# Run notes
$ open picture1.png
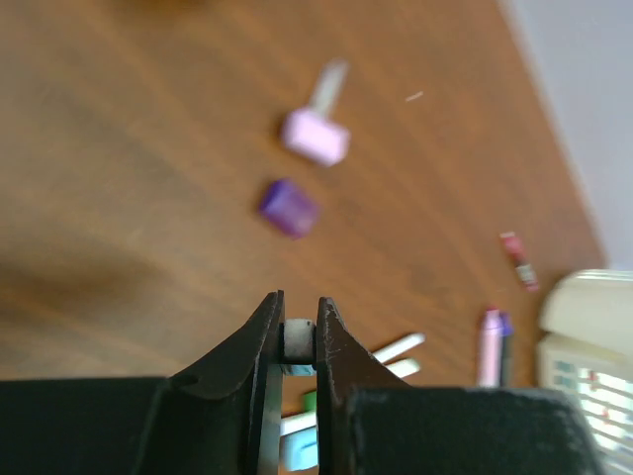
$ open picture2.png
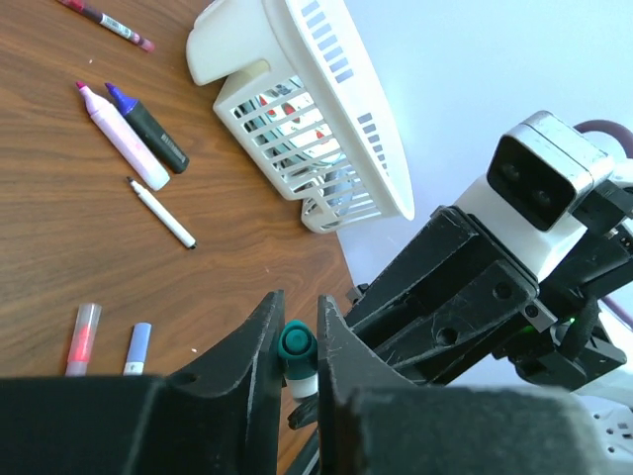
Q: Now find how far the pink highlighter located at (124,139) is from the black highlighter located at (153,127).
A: About 3.9 centimetres, straight-line.
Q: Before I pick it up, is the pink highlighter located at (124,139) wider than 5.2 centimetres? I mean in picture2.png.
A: No.
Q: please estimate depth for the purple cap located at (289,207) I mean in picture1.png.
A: About 23.1 centimetres.
